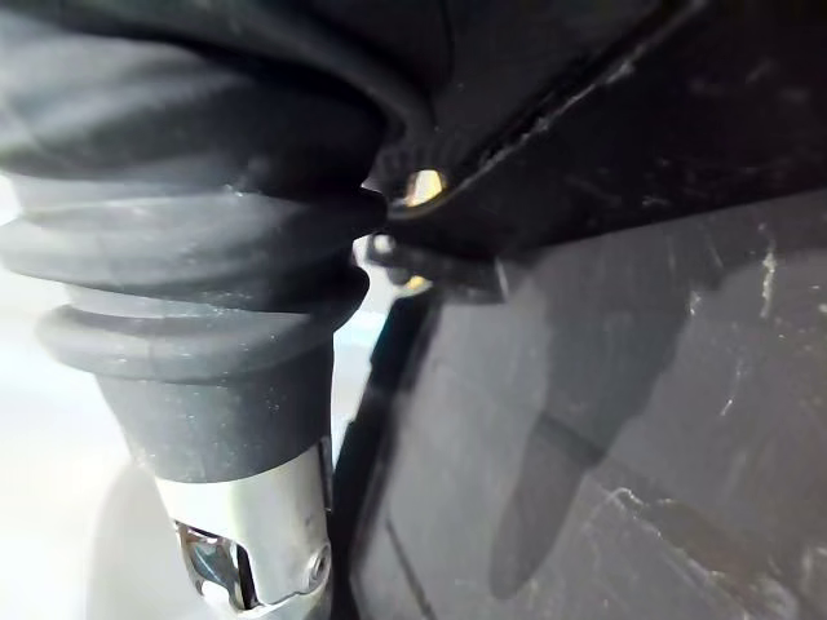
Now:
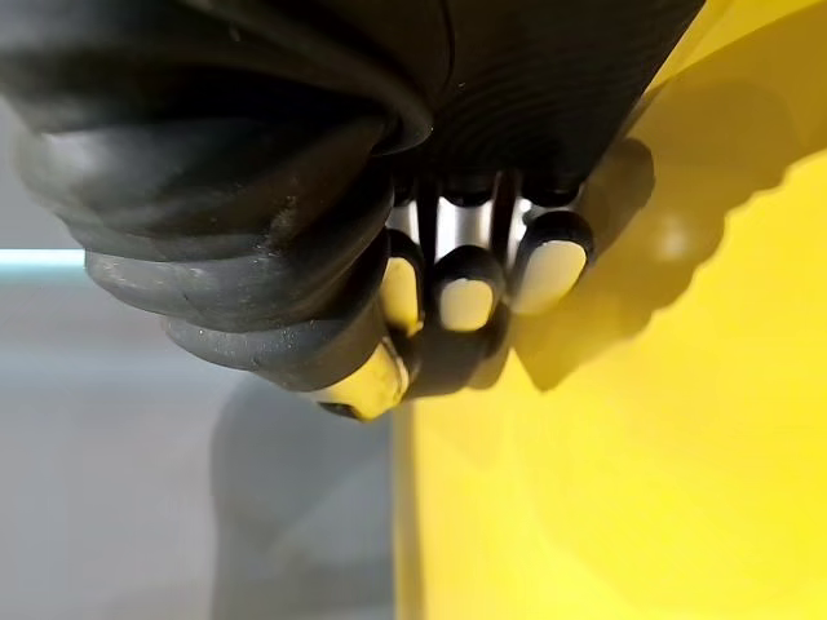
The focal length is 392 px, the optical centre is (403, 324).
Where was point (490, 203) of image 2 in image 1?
moved
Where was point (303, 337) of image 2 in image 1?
on the gripper
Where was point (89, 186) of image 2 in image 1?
moved
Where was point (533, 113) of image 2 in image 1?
on the gripper
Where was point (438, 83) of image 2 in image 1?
on the gripper
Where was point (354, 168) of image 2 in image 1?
on the gripper
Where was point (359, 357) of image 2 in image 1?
on the gripper
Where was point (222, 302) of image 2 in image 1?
on the gripper
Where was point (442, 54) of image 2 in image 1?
on the gripper
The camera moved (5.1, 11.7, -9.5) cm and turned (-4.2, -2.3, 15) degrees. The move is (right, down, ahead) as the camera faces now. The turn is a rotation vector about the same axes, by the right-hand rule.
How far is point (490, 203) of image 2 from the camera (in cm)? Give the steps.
Same point in image 1: it moved, so can't triangulate
Depth: about 10.2 cm
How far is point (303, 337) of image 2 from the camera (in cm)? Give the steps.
Same point in image 1: it moves with the camera, so can't triangulate
Depth: about 7.0 cm
